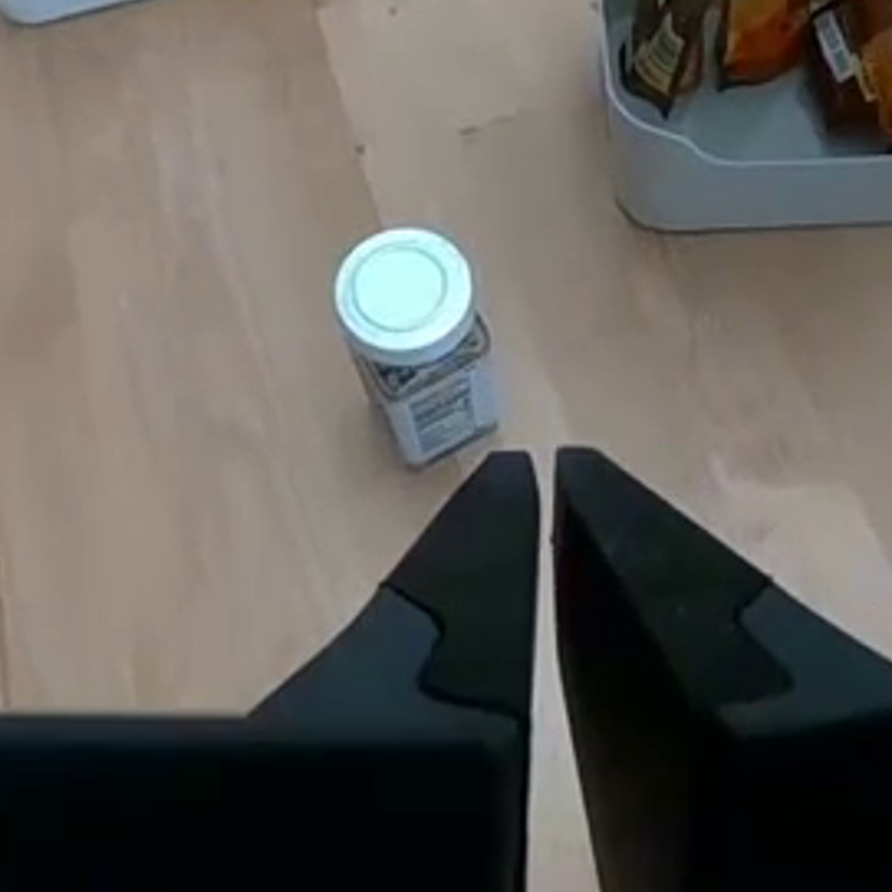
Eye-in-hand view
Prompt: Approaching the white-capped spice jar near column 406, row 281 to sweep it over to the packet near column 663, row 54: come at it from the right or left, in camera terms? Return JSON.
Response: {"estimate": "left"}

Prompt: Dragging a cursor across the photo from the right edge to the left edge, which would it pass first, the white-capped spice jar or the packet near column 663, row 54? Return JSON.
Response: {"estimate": "the packet"}

